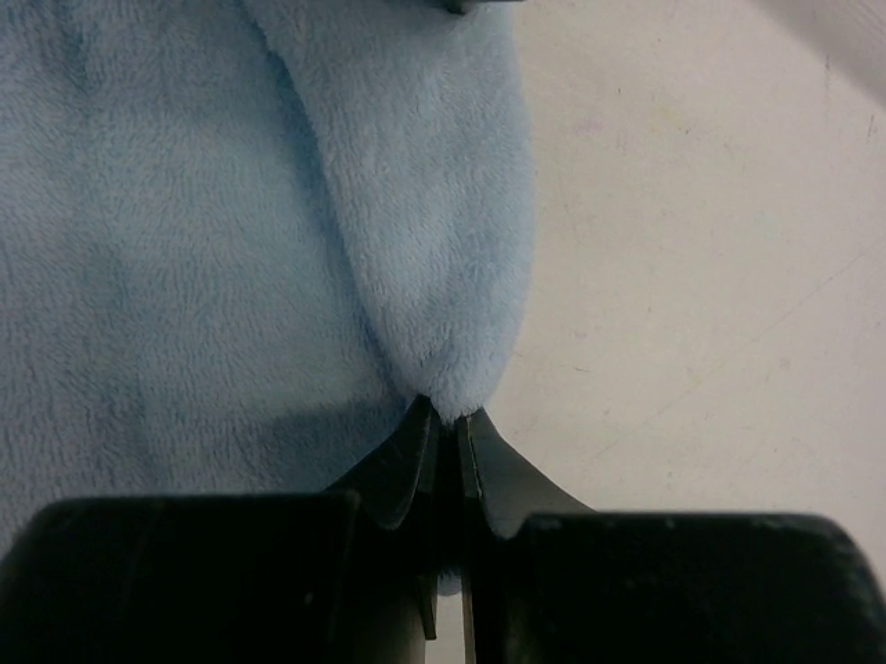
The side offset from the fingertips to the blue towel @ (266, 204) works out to five centimetres to the left.
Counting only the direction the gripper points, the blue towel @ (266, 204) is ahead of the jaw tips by three centimetres.
